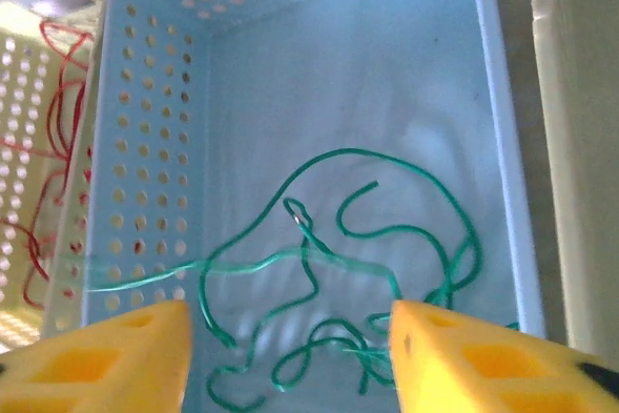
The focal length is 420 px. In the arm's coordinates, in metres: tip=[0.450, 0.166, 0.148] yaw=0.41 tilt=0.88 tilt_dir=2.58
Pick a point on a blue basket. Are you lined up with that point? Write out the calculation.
Blue basket: at (352, 34)
Going straight down, the gripper lands at: (439, 291)
Error right in the image ≈ -0.037 m
Error up in the image ≈ 0.147 m
Image right, in the arm's axes = (cos(yaw), sin(yaw)) = (cos(0.41), sin(0.41)) = (0.917, 0.399)
Image up, in the arm's axes = (-sin(yaw), cos(yaw)) = (-0.399, 0.917)
Move = error right × image right + error up × image up = -0.037 × (0.917, 0.399) + 0.147 × (-0.399, 0.917) = (-0.093, 0.120) m
Goal = tip + move = (0.450, 0.166) + (-0.093, 0.120) = (0.357, 0.286) m
Distance to move = √((-0.093)² + 0.120²) = 0.152 m
Lined up (within 0.02 m)? 0.152 ≥ 0.02, so no
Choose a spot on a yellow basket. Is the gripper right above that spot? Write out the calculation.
Yellow basket: at (11, 86)
Going straight down, the gripper lands at: (439, 291)
Error right in the image ≈ -0.370 m
Error up in the image ≈ 0.178 m
Image right, in the arm's axes = (cos(yaw), sin(yaw)) = (cos(0.41), sin(0.41)) = (0.917, 0.399)
Image up, in the arm's axes = (-sin(yaw), cos(yaw)) = (-0.399, 0.917)
Move = error right × image right + error up × image up = -0.370 × (0.917, 0.399) + 0.178 × (-0.399, 0.917) = (-0.410, 0.016) m
Goal = tip + move = (0.450, 0.166) + (-0.410, 0.016) = (0.040, 0.182) m
Distance to move = √((-0.410)² + 0.016²) = 0.410 m
Lined up (within 0.02 m)? 0.410 ≥ 0.02, so no
